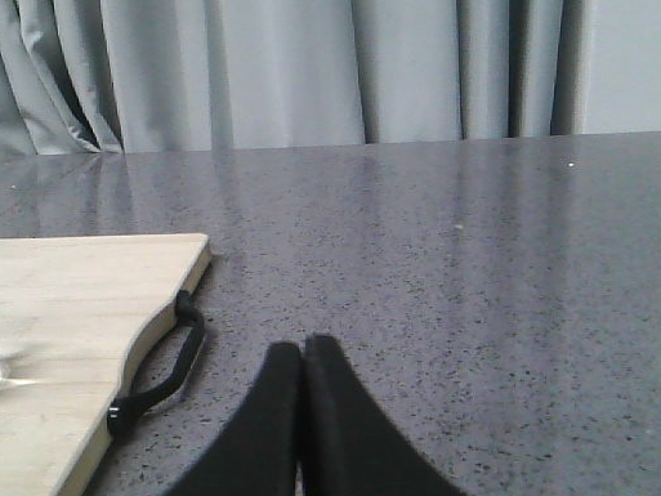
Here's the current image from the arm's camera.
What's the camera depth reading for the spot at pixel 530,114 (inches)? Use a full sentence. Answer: The estimated depth of the spot at pixel 530,114 from the camera is 28.5 in.
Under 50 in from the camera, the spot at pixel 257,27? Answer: yes
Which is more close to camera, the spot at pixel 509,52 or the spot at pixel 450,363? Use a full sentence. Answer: Between the spot at pixel 509,52 and the spot at pixel 450,363, the one more in the foreground is the spot at pixel 450,363.
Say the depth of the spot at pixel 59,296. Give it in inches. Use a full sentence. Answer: The camera is separated from the spot at pixel 59,296 by 14.0 in.
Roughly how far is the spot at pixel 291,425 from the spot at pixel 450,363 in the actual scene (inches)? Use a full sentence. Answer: The segment joining the spot at pixel 291,425 and the spot at pixel 450,363 has a length of 9.2 in.
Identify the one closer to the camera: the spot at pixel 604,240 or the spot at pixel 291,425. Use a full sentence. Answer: Between the spot at pixel 604,240 and the spot at pixel 291,425, the one more in the foreground is the spot at pixel 291,425.
